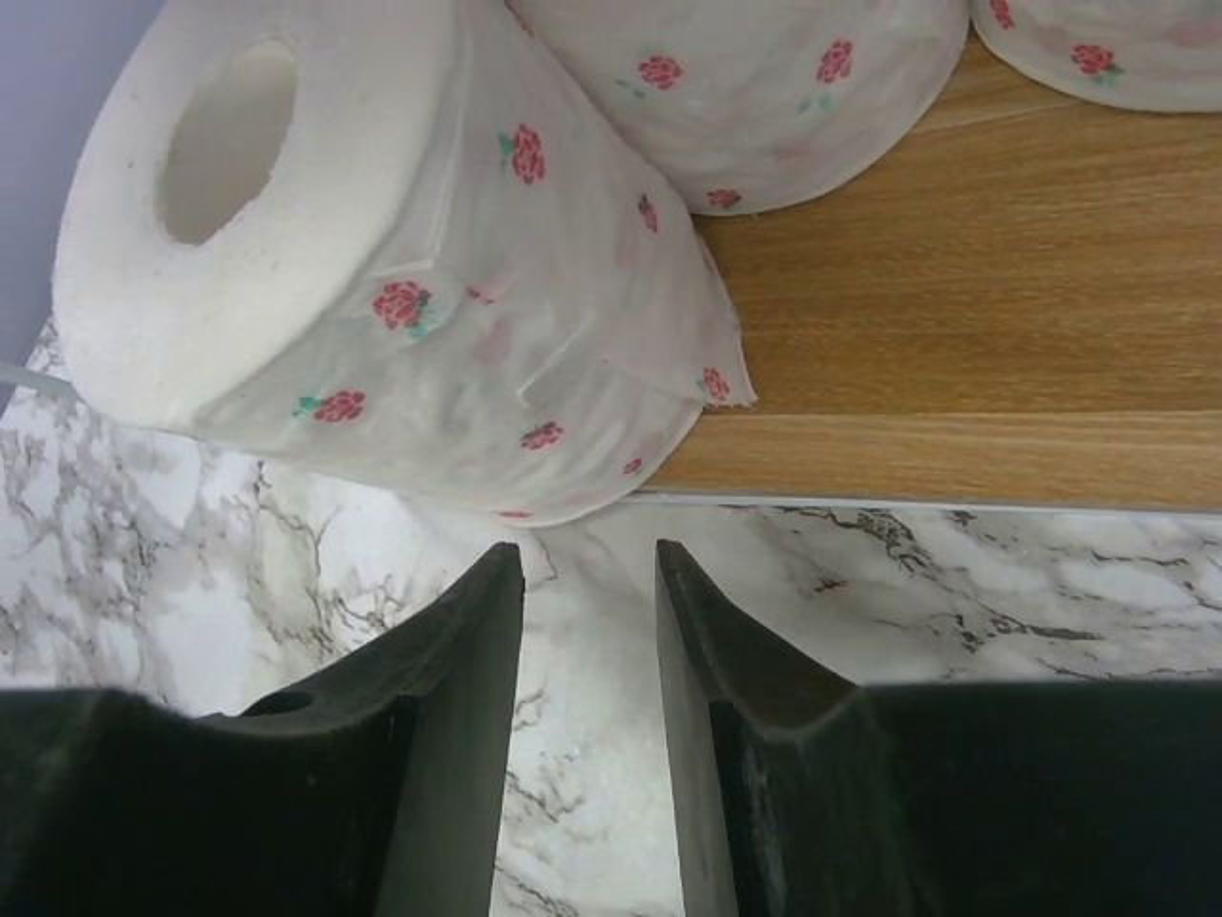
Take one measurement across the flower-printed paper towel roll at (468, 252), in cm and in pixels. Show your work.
Actual size ≈ 15.6 cm
Edge pixels: (84, 154), (735, 321)
Size in pixels = sqrt((735 - 84)^2 + (321 - 154)^2) = 672 px
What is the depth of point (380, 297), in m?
0.116
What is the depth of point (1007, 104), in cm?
18.3
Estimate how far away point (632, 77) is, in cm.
16.4
